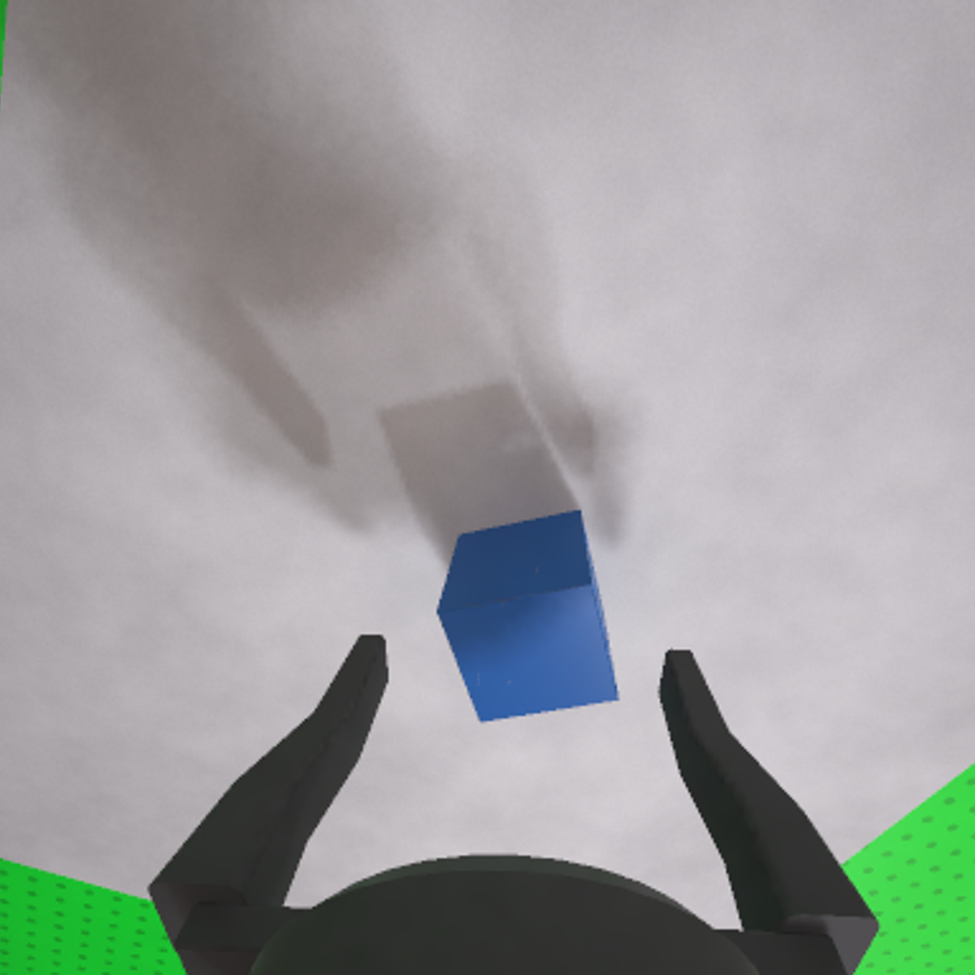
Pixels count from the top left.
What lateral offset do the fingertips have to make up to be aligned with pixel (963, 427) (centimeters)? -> Estimate: 13.0cm right.
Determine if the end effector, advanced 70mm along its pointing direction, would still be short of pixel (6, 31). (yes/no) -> No
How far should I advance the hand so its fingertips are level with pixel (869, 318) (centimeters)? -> Around 4.5cm to go.
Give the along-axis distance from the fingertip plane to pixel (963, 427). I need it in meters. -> That'd be 0.045m.
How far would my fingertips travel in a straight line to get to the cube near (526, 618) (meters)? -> 0.014m away.
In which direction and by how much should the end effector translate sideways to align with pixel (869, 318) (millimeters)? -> Looks like 94mm right.
